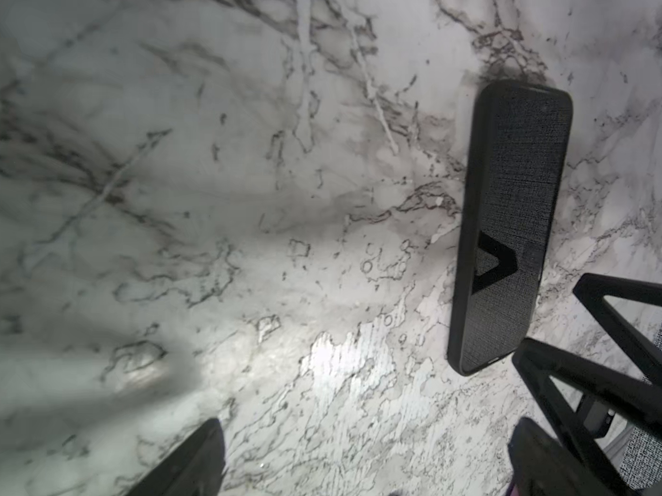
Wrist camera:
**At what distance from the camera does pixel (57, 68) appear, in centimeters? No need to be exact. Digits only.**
8

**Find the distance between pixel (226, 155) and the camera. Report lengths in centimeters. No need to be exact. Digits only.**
10

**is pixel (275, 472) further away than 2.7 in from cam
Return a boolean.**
True

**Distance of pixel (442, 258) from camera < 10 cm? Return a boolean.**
False

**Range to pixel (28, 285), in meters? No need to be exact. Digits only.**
0.09

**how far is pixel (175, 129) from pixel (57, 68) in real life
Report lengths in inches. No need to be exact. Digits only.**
1

